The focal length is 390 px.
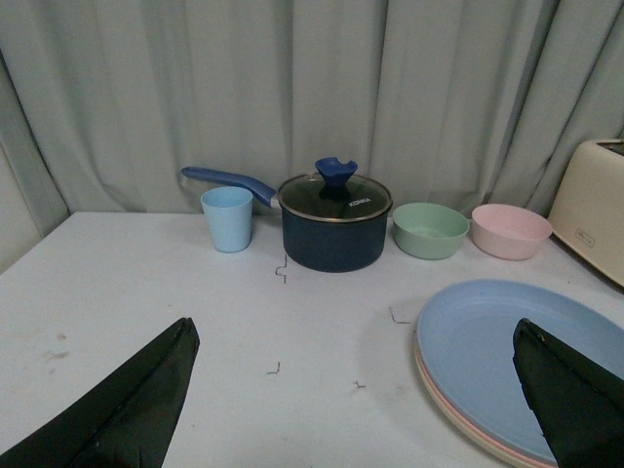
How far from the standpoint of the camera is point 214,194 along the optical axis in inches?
23.56

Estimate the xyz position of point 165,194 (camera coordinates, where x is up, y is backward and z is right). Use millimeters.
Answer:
(78, -671, -253)

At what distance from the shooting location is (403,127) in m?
0.594

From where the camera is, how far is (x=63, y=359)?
41.9 centimetres

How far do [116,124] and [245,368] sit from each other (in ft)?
1.411

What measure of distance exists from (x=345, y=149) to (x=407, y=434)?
0.419m

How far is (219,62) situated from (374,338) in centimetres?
42.1

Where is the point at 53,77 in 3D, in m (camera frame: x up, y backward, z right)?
(0.230, -0.546, -0.367)

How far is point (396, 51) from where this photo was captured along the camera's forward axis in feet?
1.723

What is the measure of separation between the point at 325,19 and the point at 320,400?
0.463 m

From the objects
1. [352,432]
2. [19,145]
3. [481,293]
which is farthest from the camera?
[19,145]

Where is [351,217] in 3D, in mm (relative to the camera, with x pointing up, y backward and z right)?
(29, -513, 52)

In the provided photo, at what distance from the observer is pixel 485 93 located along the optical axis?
0.576 m

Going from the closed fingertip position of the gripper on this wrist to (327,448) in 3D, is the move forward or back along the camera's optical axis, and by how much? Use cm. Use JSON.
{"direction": "forward", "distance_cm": 23.5}

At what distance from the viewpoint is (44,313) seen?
48.2cm

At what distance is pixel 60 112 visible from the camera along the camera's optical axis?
0.575 metres

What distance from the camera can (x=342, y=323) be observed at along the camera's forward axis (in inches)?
18.56

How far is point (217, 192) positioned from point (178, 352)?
0.535 m

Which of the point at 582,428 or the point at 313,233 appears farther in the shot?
the point at 313,233

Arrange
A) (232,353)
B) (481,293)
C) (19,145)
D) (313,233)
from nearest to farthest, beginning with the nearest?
(232,353) → (481,293) → (313,233) → (19,145)

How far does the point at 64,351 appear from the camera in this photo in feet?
1.406

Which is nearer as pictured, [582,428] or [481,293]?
[582,428]

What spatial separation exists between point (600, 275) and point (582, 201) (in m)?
0.114

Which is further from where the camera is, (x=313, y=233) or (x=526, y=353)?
(x=313, y=233)

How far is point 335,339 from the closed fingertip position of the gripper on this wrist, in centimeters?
36.0

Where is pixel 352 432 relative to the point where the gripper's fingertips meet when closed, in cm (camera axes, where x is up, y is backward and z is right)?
(-15.3, -24.8, 2.8)

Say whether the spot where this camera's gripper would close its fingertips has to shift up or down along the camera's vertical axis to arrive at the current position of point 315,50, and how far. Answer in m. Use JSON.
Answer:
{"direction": "up", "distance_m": 0.279}
